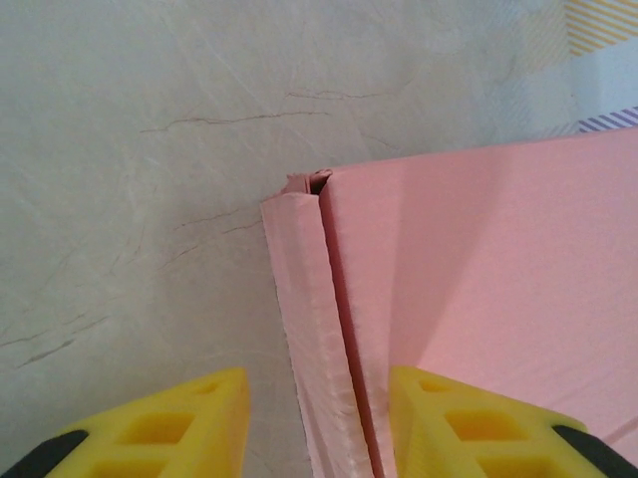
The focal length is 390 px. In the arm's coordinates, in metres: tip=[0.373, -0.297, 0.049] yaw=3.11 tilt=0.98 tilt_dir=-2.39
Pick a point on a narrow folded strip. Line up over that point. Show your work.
Narrow folded strip: pixel (304, 329)
Going straight down, the gripper lands at: (316, 388)
Gap right in the image ~ 0.004 m
Gap up in the image ~ 0.013 m
Image right, in the arm's axes = (cos(yaw), sin(yaw)) = (cos(3.11), sin(3.11)) = (-1.000, 0.032)
Image up, in the arm's axes = (-sin(yaw), cos(yaw)) = (-0.032, -1.000)
Move = gap right * image right + gap up * image up = 0.004 * (-1.000, 0.032) + 0.013 * (-0.032, -1.000) = (-0.004, -0.013) m
New position = tip + move = (0.373, -0.297) + (-0.004, -0.013) = (0.369, -0.310) m
Length of the move = sqrt((-0.004)**2 + (-0.013)**2) = 0.014 m
Lined up already (within 0.02 m)? 0.014 < 0.02, so yes
